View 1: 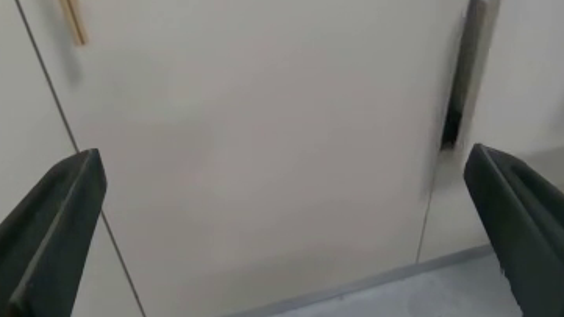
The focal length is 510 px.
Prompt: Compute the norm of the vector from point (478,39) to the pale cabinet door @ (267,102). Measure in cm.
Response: 18.5

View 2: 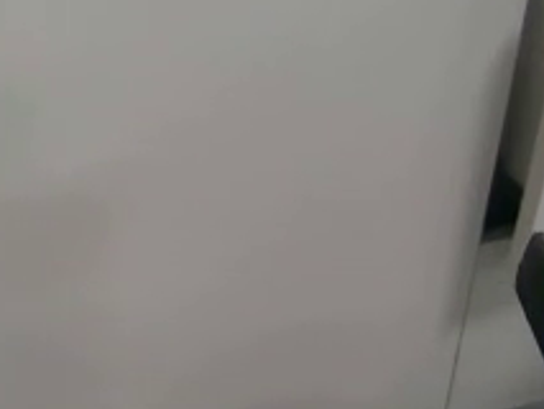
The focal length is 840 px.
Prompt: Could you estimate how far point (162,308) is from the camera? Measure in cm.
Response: 45.6

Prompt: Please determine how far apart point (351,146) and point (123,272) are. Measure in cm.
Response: 13.4

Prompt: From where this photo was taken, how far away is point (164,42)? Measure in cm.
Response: 38.0

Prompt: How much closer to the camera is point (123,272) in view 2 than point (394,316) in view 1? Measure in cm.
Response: 37.8

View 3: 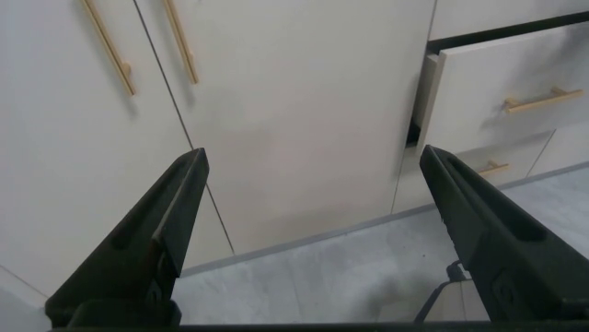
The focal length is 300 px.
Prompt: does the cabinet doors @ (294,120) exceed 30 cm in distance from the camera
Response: Yes

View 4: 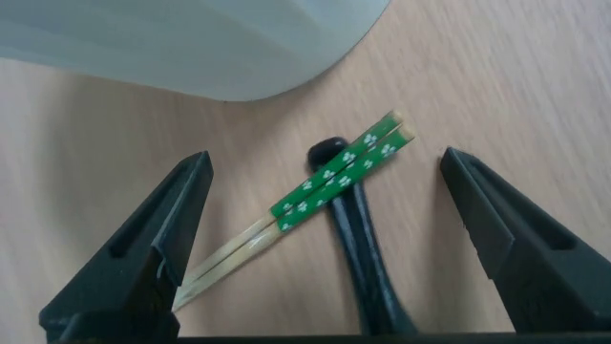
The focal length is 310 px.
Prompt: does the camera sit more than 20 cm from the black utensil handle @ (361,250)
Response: No

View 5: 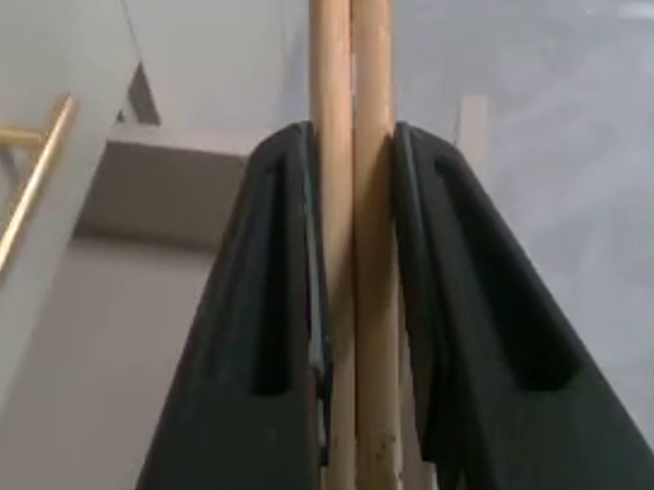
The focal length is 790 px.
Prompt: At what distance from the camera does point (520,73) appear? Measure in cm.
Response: 103.9

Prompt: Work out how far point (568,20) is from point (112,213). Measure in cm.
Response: 77.5

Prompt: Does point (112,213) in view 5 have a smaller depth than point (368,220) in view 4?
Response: No

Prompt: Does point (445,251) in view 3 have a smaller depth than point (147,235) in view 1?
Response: No

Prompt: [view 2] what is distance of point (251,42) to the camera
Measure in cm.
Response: 39.3

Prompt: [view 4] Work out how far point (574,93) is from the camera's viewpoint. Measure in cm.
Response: 10.7

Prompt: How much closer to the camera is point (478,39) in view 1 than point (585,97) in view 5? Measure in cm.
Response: 59.2

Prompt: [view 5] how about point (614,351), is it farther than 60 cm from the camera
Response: Yes

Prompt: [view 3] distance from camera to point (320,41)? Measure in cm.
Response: 35.2

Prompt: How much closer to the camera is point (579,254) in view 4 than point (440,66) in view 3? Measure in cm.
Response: 33.3

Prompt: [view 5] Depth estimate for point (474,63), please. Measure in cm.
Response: 104.0

